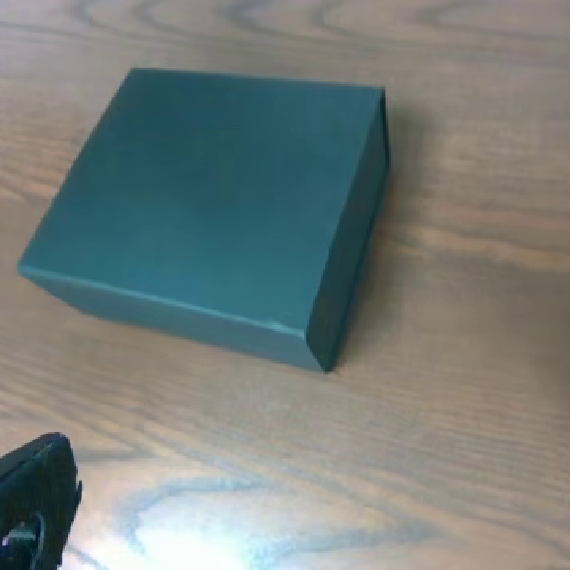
Input: Is the target, the teal cardboard cookie box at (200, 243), left or right of where the fingers are?
[A] left
[B] right
Output: [A]
Input: Does the TCP fall short of the teal cardboard cookie box after 20 in along its heading?
[A] Yes
[B] No
Output: [B]
